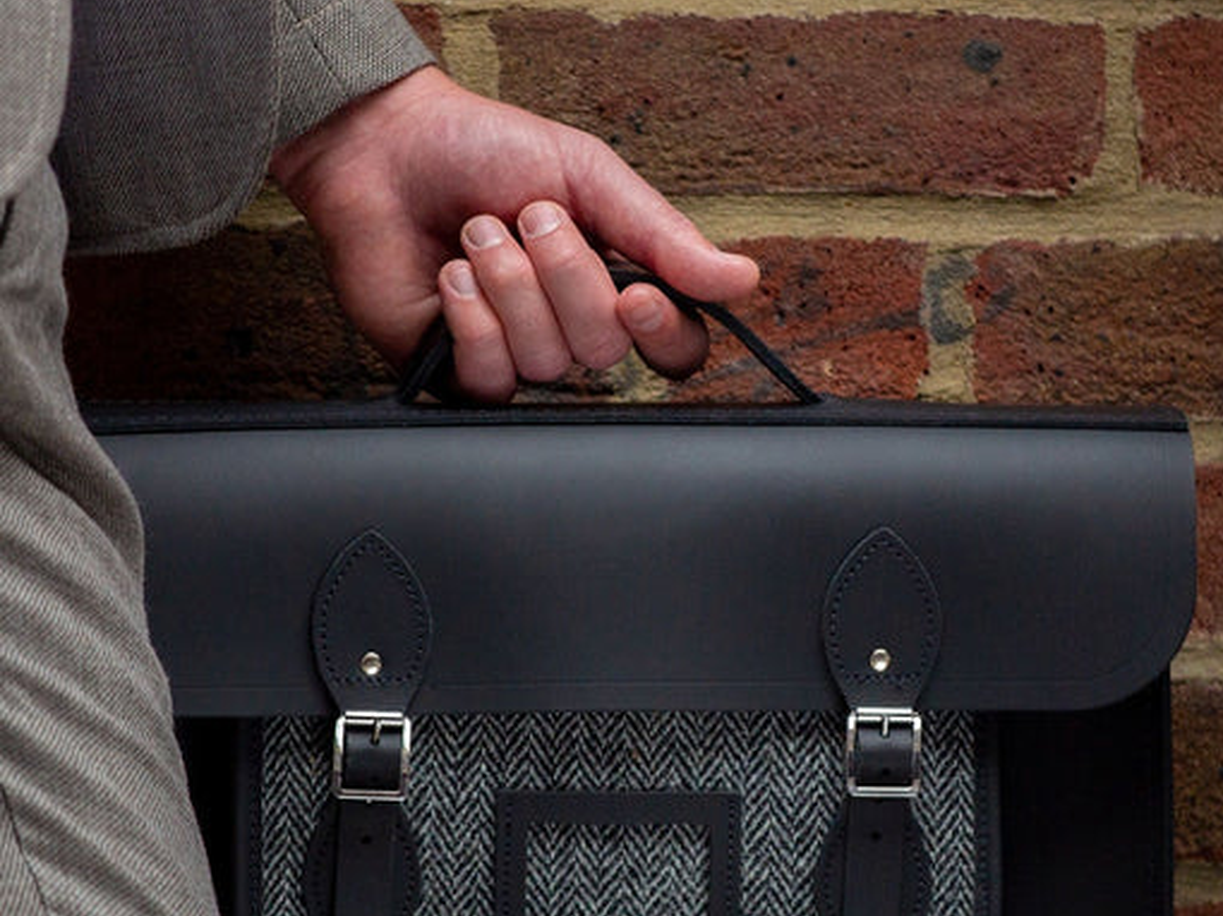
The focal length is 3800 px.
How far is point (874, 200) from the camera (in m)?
1.421
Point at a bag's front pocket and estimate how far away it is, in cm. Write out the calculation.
Position in the image: (622, 883)
Edges: (241, 876), (996, 883)
Span in pixels = √((996 - 241)² + (883 - 876)²) = 755 px
True span ≈ 24.6 cm
Depth = focal length × true span / span in pixels = 3800 × 24.6 / 755 = 123.8 cm
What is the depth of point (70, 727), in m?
1.034
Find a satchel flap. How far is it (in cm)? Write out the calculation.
Position in the image: (660, 550)
Edges: (152, 550), (1188, 550)
Span in pixels = 1188 - 152 = 1036 px
True span ≈ 33.7 cm
Depth = focal length × true span / span in pixels = 3800 × 33.7 / 1036 = 123.6 cm
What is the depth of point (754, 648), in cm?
122.8
